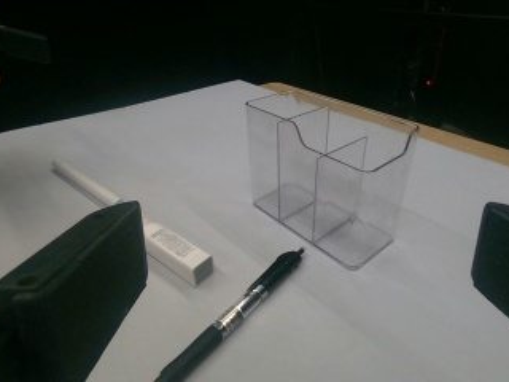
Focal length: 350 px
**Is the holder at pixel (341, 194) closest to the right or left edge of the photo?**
Right.

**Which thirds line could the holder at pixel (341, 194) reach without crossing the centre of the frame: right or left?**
Right.

